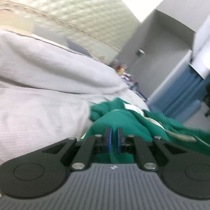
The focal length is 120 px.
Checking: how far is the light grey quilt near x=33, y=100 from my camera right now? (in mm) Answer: In this image, the depth of the light grey quilt near x=33, y=100 is roughly 260 mm.
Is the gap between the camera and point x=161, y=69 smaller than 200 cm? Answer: yes
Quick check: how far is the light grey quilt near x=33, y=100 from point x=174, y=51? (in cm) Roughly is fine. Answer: The straight-line distance between the light grey quilt near x=33, y=100 and point x=174, y=51 is 143 cm.
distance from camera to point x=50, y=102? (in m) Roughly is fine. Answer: Seen from the camera, point x=50, y=102 lies at a depth of 0.30 m.
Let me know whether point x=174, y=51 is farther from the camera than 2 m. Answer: no
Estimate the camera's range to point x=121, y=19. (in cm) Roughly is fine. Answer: Point x=121, y=19 sits 76 cm from the camera.
